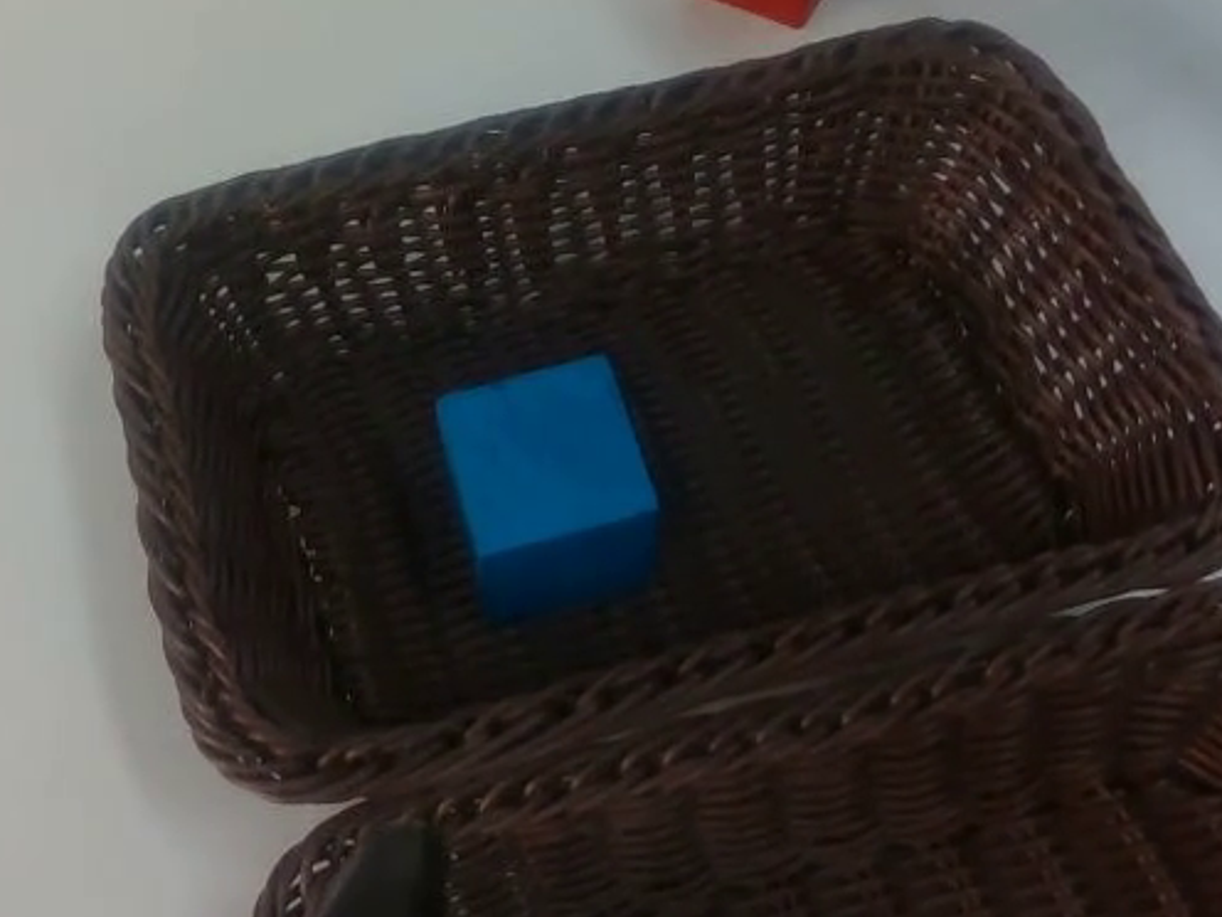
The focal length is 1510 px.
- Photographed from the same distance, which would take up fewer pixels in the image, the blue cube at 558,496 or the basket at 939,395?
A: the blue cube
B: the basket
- A: the blue cube
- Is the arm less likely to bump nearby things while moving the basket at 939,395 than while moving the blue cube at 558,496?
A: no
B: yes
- A: no
